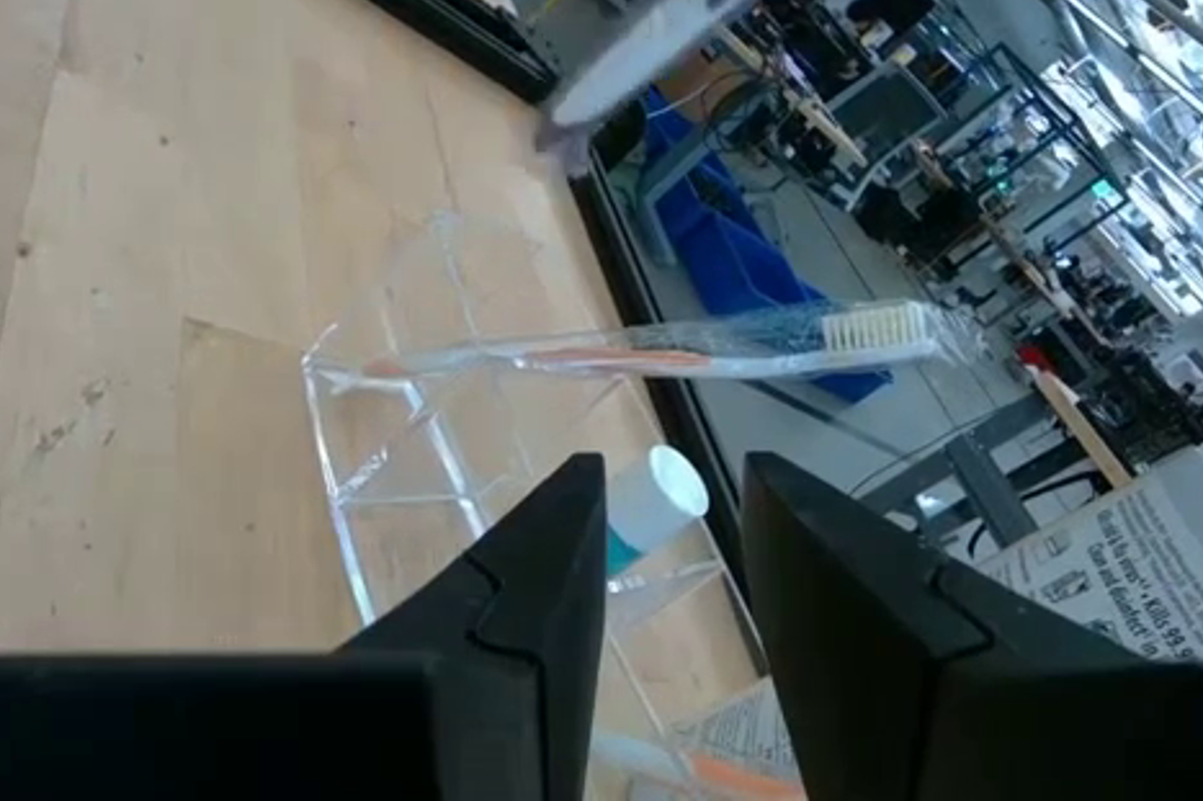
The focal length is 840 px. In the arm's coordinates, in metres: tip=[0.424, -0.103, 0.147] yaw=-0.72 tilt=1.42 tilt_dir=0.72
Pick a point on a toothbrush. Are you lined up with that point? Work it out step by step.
Toothbrush: pixel (663, 348)
Where the gripper would land if lowered vertically: below the image
Offset right in the image ≈ 0.053 m
Offset up in the image ≈ 0.141 m
Image right, in the arm's axes = (cos(yaw), sin(yaw)) = (cos(-0.72), sin(-0.72)) = (0.752, -0.659)
Image up, in the arm's axes = (-sin(yaw), cos(yaw)) = (0.659, 0.752)
Move = offset right × image right + offset up × image up = 0.053 × (0.752, -0.659) + 0.141 × (0.659, 0.752) = (0.133, 0.071) m
New position = tip + move = (0.424, -0.103) + (0.133, 0.071) = (0.557, -0.032) m
Length of the move = √(0.133² + 0.071²) = 0.151 m
Lined up (within 0.02 m)? 0.151 ≥ 0.02, so no
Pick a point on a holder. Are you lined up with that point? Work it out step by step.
Holder: pixel (408, 431)
Where the gripper would land if lowered vertically: below the image
Offset right in the image ≈ 0.017 m
Offset up in the image ≈ 0.160 m
Image right, in the arm's axes = (cos(yaw), sin(yaw)) = (cos(-0.72), sin(-0.72)) = (0.752, -0.659)
Image up, in the arm's axes = (-sin(yaw), cos(yaw)) = (0.659, 0.752)
Move = offset right × image right + offset up × image up = 0.017 × (0.752, -0.659) + 0.160 × (0.659, 0.752) = (0.118, 0.109) m
New position = tip + move = (0.424, -0.103) + (0.118, 0.109) = (0.542, 0.006) m
Length of the move = √(0.118² + 0.109²) = 0.161 m
Lined up (within 0.02 m)? 0.161 ≥ 0.02, so no
